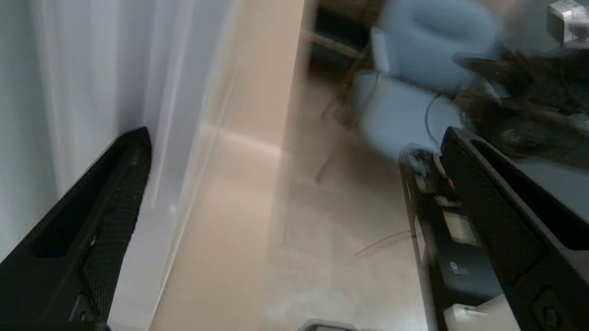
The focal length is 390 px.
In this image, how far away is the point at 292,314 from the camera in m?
1.29

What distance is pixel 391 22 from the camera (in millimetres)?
1408

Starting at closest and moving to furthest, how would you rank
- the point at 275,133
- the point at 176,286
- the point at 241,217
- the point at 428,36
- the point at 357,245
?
1. the point at 176,286
2. the point at 241,217
3. the point at 275,133
4. the point at 428,36
5. the point at 357,245

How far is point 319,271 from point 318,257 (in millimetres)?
54

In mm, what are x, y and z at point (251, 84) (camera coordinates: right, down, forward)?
(-57, -108, 514)

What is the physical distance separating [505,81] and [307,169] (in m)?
1.25

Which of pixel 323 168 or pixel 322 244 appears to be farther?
pixel 323 168

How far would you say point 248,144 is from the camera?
0.44 m

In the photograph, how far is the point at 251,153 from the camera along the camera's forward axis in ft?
1.43

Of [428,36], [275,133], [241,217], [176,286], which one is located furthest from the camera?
[428,36]

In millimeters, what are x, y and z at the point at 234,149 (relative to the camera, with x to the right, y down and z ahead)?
(-67, -18, 430)

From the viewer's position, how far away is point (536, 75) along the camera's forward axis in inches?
18.80

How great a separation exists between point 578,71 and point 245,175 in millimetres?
395

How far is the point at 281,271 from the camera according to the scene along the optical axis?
1358 millimetres

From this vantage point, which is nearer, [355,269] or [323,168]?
[355,269]

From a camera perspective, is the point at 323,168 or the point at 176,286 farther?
the point at 323,168

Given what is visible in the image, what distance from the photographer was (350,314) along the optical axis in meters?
1.38

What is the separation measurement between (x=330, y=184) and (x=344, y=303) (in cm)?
52.1

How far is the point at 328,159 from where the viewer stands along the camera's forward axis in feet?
5.98

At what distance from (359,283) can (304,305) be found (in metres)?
0.26

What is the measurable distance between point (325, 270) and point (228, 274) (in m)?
1.17

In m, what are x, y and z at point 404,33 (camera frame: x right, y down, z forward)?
(0.398, -0.485, 1.435)

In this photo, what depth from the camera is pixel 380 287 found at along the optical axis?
1509 millimetres
